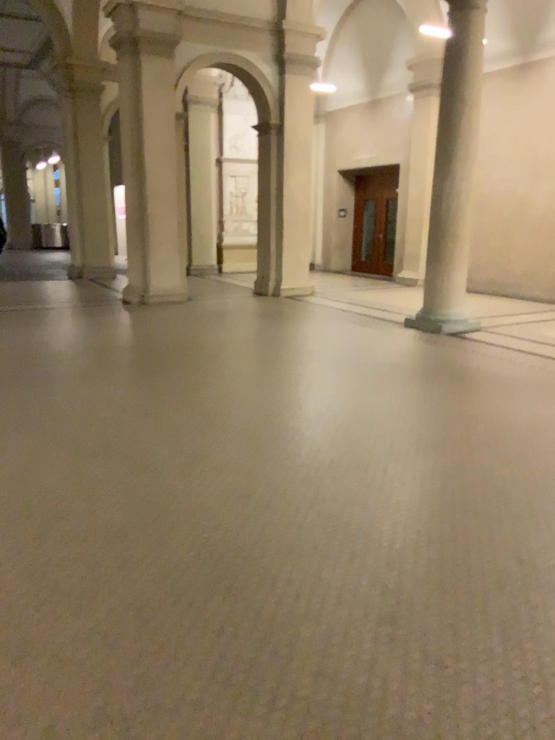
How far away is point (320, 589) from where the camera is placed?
2.48m

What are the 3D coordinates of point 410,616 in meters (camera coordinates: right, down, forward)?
(0.52, 0.98, 2.34)

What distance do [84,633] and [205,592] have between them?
1.59 ft

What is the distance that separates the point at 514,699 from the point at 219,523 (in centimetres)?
153

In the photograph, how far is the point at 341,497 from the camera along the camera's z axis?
3.30 metres

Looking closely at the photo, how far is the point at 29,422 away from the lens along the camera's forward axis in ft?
14.5

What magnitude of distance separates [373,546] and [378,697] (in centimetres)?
92

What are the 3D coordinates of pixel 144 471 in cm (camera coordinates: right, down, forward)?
(-78, 65, 360)

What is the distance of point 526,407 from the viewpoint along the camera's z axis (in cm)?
489

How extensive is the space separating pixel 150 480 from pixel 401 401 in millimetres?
2317

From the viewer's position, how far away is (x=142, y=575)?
257 centimetres

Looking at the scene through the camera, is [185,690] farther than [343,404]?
No

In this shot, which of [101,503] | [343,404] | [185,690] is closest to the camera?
[185,690]

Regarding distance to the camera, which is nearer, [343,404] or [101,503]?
[101,503]

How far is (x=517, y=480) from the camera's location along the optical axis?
11.6 feet

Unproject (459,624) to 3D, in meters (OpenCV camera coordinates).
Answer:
(0.69, 0.99, 2.29)

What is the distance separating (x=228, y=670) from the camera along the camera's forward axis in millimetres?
2035

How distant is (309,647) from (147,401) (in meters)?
3.04

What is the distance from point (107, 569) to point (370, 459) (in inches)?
71.1

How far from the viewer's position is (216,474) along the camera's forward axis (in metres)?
3.57

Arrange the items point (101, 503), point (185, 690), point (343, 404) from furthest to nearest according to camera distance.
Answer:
point (343, 404)
point (101, 503)
point (185, 690)

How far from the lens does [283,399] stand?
16.3 ft
